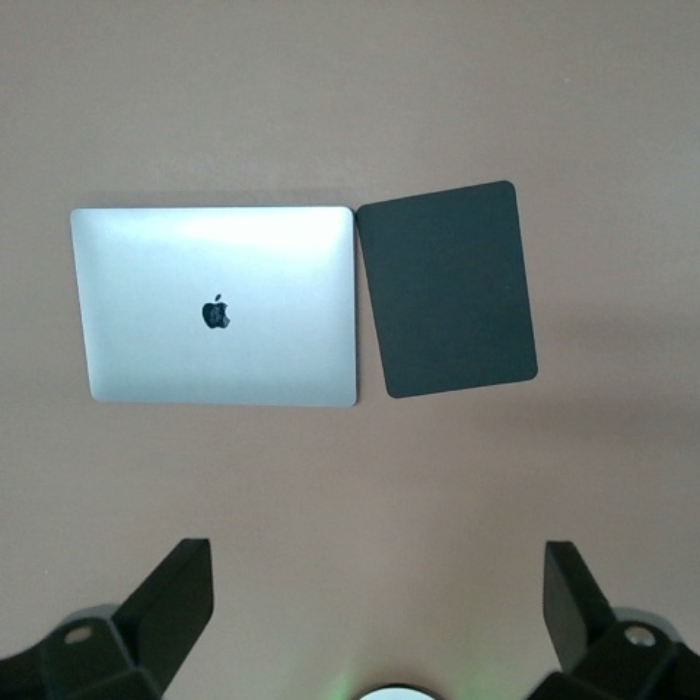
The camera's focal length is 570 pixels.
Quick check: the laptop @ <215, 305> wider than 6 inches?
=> yes
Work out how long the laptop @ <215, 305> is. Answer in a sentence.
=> It's 11.9 inches long.
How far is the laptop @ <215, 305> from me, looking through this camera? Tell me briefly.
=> About 23.6 inches.
